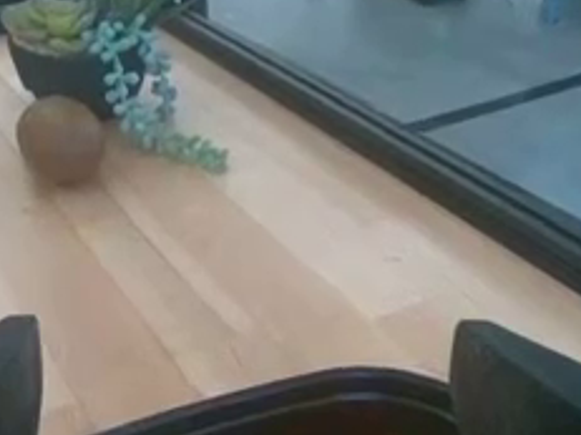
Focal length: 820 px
Is the brown round fruit at (61, 129) more than 10 centimetres wide?
No.
The small potted plant at (84, 41) stays where it is. Does the brown round fruit at (61, 129) need to move up or down in the image to get there?
Up.
To be horizontally centred in the wrist-camera photo, does the small potted plant at (84, 41) need to move right or left?
Right.
